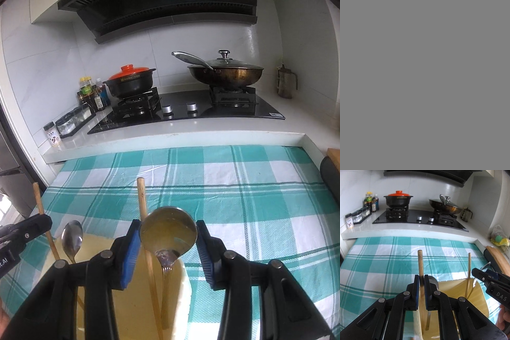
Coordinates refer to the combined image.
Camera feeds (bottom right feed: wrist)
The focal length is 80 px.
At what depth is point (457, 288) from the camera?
0.173 meters

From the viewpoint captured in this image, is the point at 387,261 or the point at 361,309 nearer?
the point at 361,309

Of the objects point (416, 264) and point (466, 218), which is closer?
point (416, 264)

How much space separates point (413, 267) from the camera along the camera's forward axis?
0.320m

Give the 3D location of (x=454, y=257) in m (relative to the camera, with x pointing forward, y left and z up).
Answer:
(0.410, -0.155, -0.013)

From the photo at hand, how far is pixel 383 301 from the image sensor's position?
0.061 m

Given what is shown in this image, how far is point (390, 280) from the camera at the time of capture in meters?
0.261

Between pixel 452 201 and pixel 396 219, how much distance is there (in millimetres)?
764

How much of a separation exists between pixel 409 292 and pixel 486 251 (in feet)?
1.907

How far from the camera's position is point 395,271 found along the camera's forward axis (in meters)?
0.293

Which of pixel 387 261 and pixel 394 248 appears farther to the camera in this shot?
pixel 394 248

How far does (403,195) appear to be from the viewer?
0.477 meters

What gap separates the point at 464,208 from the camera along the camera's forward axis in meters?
0.827

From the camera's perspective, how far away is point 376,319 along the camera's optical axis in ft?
0.126

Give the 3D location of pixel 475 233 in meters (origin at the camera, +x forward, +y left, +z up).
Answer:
(0.632, -0.480, 0.201)

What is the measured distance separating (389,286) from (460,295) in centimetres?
22.2

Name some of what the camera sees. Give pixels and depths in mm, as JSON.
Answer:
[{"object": "stove", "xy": [420, 218], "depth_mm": 528}, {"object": "red lid", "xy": [398, 194], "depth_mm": 467}, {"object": "teal checked cloth", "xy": [390, 261], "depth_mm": 319}, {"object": "upright wooden chopstick", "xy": [421, 264], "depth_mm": 129}, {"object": "yellow holder", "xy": [477, 299], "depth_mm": 146}]

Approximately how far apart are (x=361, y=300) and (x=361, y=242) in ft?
1.119
